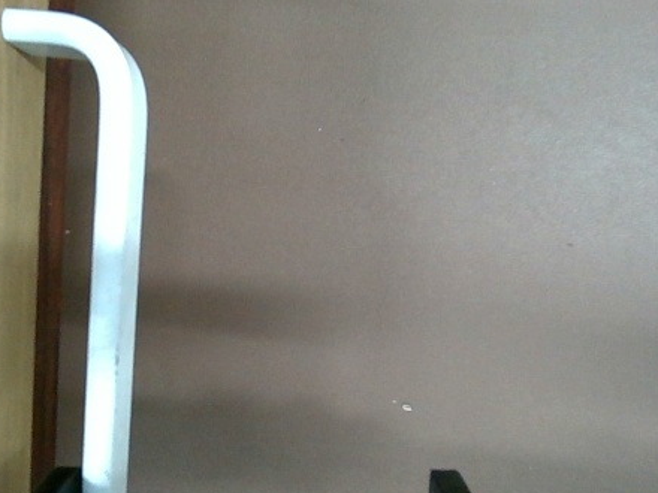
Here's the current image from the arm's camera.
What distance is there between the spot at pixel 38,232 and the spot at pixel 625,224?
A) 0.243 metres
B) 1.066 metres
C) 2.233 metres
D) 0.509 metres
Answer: A)
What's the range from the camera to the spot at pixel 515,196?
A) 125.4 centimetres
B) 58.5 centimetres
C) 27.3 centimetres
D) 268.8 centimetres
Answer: C)
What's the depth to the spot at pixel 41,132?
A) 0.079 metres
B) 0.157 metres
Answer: B)
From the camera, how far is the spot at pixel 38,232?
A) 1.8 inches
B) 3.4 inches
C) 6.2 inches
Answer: C)
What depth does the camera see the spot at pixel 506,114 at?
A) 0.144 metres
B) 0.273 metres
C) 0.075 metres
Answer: B)
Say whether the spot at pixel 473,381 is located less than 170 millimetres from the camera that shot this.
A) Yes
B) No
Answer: B)
